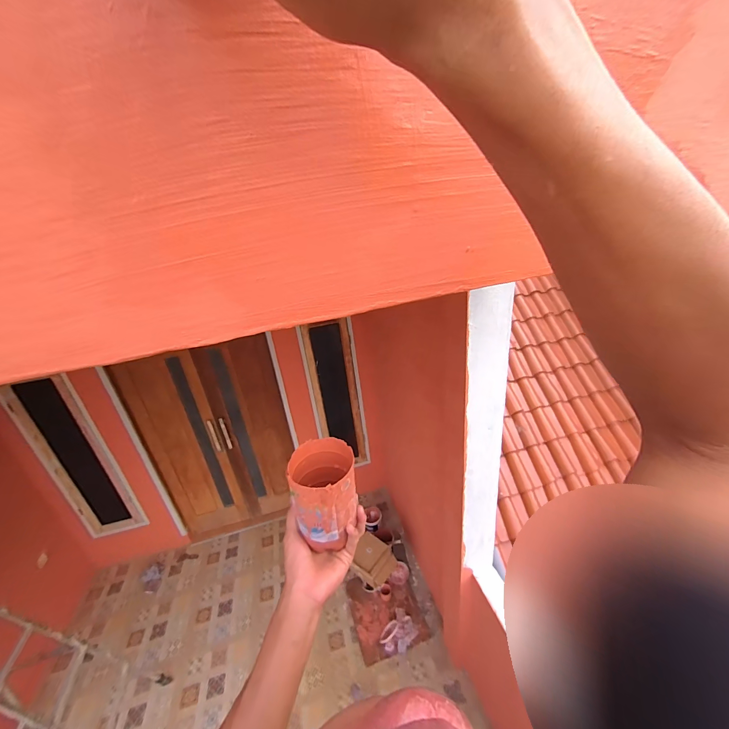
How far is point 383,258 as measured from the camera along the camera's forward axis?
0.826 ft

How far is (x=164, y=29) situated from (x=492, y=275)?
0.26m

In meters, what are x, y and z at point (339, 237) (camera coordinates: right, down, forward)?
(-0.019, -0.094, 0.239)

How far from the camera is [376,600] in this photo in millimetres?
2389

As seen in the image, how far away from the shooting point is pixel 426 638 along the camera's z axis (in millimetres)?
2140

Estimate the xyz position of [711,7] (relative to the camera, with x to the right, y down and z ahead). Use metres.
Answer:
(0.249, -0.256, 0.233)

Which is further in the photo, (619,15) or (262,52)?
(619,15)

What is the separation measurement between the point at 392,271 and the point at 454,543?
5.808 feet

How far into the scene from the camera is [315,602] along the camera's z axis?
1.336 ft

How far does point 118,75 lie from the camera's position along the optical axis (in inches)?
6.78

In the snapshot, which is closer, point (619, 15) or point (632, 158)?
point (632, 158)

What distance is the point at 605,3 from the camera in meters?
0.22

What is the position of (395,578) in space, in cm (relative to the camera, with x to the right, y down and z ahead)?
(23.5, 162.6, 246.5)

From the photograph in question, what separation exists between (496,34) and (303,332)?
2.66 m

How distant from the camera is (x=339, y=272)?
0.25 m

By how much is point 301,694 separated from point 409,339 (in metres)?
2.57

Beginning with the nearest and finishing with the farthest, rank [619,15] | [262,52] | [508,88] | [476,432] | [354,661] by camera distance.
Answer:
[508,88], [262,52], [619,15], [476,432], [354,661]

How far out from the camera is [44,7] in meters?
0.16

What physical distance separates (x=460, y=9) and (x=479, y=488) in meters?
1.60

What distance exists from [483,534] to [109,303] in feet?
5.75

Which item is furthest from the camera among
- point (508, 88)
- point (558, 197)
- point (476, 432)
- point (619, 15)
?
point (476, 432)

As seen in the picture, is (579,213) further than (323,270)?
No

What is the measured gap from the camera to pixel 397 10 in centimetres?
9.7
